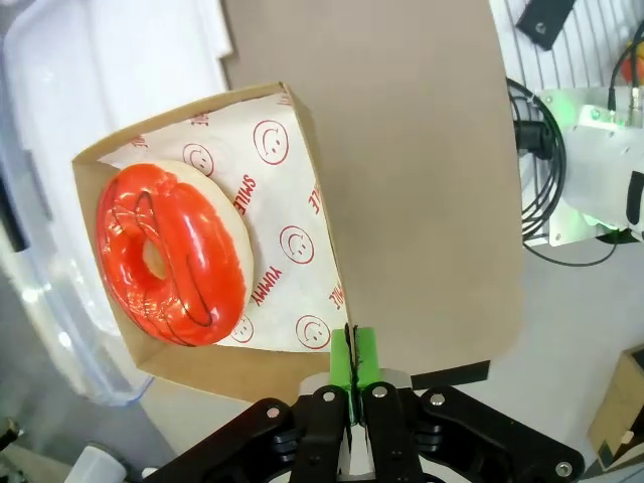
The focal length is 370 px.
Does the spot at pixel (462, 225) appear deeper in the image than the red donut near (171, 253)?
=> yep
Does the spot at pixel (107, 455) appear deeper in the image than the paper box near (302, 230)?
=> yep
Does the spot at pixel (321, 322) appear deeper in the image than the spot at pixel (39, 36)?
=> nope
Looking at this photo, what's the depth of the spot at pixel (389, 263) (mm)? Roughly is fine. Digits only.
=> 386
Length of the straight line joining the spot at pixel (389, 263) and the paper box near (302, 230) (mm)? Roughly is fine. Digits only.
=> 250
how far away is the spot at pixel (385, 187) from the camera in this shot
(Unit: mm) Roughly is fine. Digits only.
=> 355
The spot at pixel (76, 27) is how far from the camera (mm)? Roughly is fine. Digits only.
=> 298
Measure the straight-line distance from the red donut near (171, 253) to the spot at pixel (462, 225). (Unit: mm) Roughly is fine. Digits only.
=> 309
